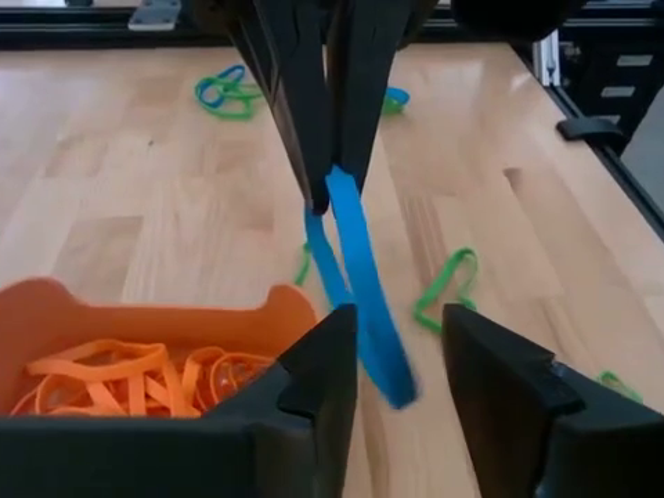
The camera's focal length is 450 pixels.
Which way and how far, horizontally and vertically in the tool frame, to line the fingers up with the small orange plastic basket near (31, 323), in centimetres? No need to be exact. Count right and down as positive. (-17, 5)
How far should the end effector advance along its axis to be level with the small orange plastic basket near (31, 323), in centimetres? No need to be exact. 9
